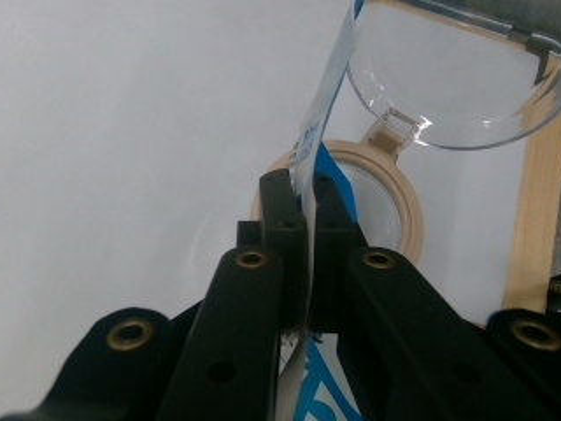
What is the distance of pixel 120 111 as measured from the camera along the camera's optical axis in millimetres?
276

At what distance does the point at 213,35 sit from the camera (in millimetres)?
301

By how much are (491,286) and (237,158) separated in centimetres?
20.3

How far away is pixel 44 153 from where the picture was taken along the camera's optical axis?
0.262m

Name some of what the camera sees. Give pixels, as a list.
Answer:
- open clear-lidded jar (386,206)

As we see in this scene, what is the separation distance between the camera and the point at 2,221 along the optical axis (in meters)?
0.246

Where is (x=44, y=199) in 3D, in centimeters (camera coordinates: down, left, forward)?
(-0.8, 16.1, 25.4)

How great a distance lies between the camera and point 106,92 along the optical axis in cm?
27.9

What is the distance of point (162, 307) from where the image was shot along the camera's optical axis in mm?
244

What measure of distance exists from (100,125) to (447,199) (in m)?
0.261

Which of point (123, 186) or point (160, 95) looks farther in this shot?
point (160, 95)

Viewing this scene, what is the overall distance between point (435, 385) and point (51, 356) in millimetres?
251

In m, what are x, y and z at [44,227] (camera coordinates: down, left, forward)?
(0.011, 0.158, 0.249)

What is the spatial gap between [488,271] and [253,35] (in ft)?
0.828

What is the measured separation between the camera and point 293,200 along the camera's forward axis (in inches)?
3.98

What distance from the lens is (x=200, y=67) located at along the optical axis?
29.3 cm

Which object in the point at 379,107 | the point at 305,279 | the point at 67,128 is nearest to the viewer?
the point at 305,279

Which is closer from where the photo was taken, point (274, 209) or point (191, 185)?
point (274, 209)
